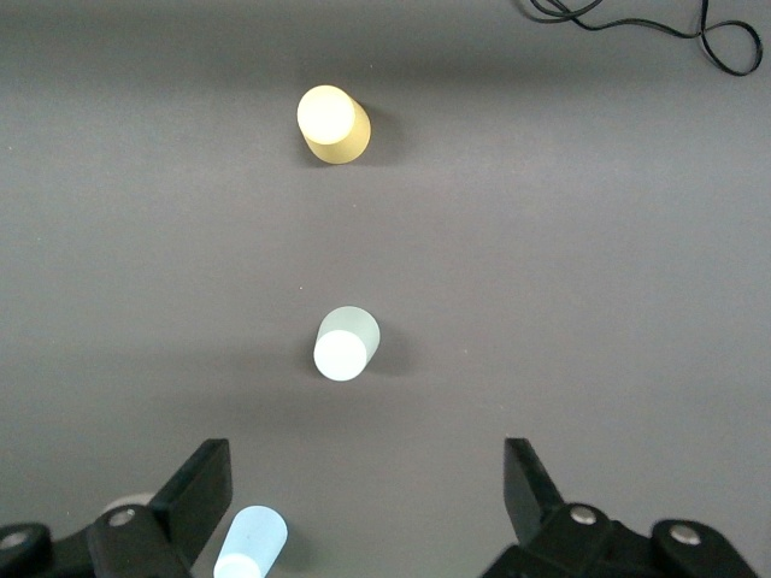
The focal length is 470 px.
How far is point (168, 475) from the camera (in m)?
0.618
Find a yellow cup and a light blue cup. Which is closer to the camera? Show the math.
Yellow cup: pixel (331, 122), depth ≈ 45.6 cm
Light blue cup: pixel (251, 544), depth ≈ 55.4 cm
Comparison: 45.6 < 55.4
Closer: yellow cup
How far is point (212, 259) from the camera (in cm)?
57.0
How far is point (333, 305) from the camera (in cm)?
57.4
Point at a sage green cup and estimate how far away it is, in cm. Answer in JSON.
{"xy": [347, 342], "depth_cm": 48.3}
